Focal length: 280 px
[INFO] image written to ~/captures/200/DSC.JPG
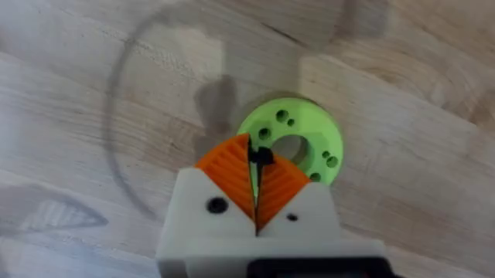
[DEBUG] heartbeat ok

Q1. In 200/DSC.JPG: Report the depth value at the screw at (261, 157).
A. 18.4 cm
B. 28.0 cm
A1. A

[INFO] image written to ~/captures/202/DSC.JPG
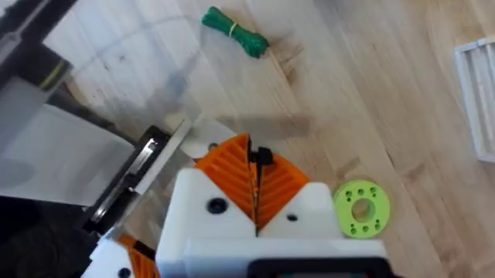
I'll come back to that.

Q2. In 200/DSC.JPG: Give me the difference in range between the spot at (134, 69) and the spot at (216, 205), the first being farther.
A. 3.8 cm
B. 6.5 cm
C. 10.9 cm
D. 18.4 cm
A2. B

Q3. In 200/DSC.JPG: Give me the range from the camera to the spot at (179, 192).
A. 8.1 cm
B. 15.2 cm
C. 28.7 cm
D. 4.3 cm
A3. B

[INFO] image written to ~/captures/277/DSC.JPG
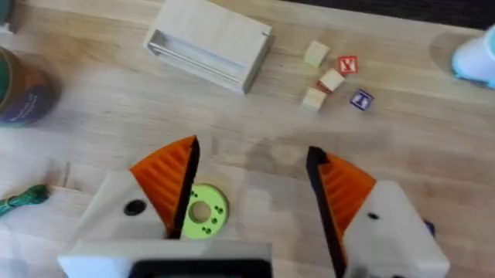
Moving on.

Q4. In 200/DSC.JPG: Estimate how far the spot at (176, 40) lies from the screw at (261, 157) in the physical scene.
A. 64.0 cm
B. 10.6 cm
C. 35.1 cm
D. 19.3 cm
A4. B

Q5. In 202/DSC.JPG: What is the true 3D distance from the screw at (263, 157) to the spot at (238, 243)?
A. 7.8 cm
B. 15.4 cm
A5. A

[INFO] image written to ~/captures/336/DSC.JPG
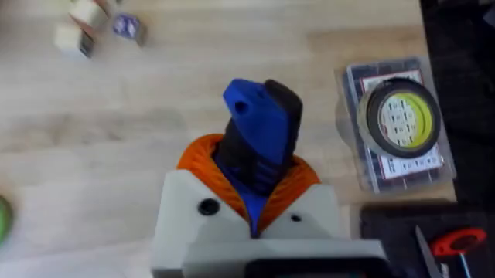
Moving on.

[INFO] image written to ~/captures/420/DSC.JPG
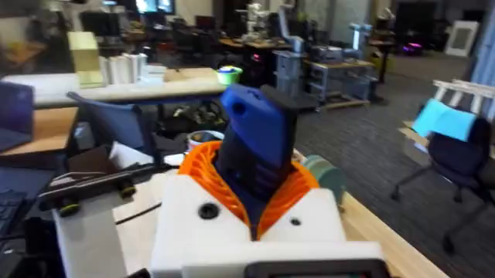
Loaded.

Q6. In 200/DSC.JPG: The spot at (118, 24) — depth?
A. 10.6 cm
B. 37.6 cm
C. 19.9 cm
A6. C

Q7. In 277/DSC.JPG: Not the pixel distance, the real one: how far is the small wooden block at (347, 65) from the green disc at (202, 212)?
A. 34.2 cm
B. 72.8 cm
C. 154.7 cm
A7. A

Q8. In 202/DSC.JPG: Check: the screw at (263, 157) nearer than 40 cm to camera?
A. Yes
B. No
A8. A

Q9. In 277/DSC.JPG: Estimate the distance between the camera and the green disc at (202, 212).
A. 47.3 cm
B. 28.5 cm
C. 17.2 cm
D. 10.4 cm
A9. A

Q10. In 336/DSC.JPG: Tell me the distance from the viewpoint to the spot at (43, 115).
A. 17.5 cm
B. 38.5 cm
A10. B

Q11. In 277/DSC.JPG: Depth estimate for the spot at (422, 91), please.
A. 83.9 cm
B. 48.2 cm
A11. B

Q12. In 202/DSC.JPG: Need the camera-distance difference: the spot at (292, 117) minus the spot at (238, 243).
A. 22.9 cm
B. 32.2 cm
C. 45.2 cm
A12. B

